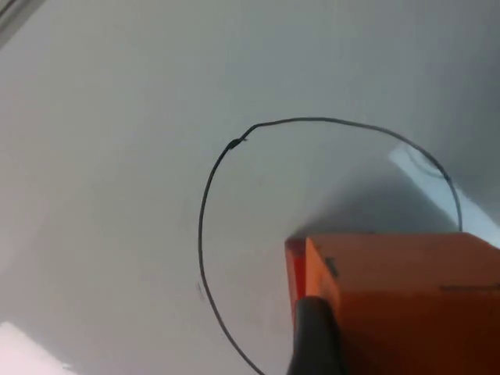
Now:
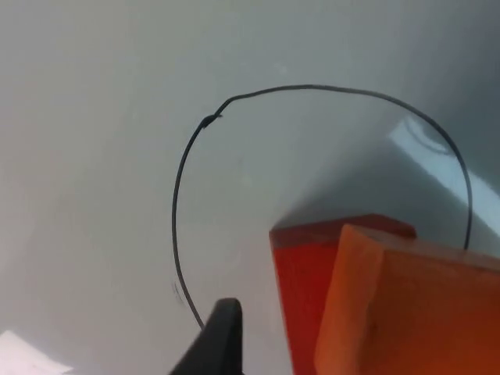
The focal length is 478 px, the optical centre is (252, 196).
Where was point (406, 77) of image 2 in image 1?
[409, 114]
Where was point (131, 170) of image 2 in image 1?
[165, 183]
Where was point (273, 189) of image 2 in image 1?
[289, 206]
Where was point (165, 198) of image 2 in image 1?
[193, 209]
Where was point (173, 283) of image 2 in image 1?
[197, 284]
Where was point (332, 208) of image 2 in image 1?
[339, 225]
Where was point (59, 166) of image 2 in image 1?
[103, 177]
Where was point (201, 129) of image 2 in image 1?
[228, 150]
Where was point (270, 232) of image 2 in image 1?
[285, 242]
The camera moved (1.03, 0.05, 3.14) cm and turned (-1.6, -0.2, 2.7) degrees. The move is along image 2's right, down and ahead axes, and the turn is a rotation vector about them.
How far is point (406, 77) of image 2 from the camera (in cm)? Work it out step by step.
Same point in image 1: (409, 114)
Lens distortion: small
With the camera's turn undone = (409, 114) rotated by (1.6, 0.2, -2.7) degrees = (407, 93)
Disparity in y = 93 - 77 = 16 px
Pixels from centre = 93 - 196 = -103 px
Depth = (focal length * move down - pixels from centre * move ahead) / disparity = (478 * 0.05 - (-103) * 3.14) / 16 = (23.9 - (-323.42)) / 16 = 347.32 / 16 = 21.7 cm
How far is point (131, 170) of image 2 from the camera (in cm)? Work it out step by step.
Same point in image 1: (165, 183)
Lens distortion: small
With the camera's turn undone = (165, 183) rotated by (1.6, 0.2, -2.7) degrees = (166, 174)
Disparity in x = 166 - 131 = 35 px
Pixels from centre = 166 - 252 = -86 px
Depth = (focal length * move right - pixels from centre * move ahead) / disparity = (478 * 1.03 - (-86) * 3.14) / 35 = (492.34 - (-270.04)) / 35 = 762.38 / 35 = 21.8 cm
